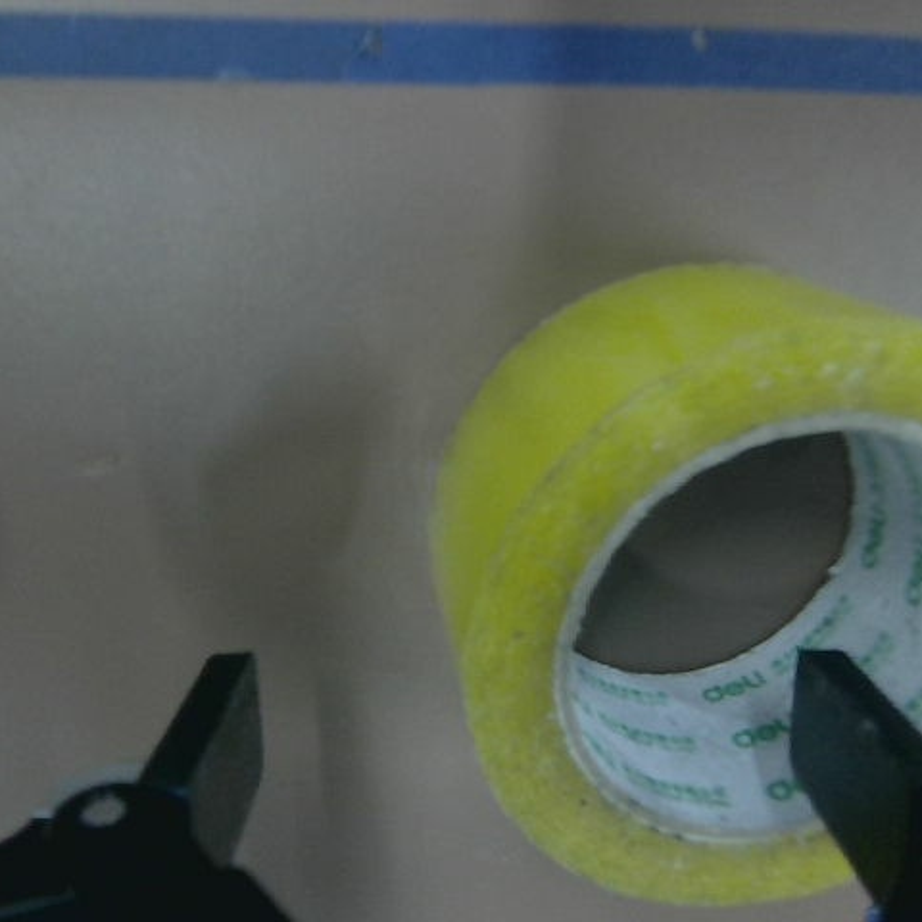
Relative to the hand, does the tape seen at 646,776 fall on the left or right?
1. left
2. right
2. right

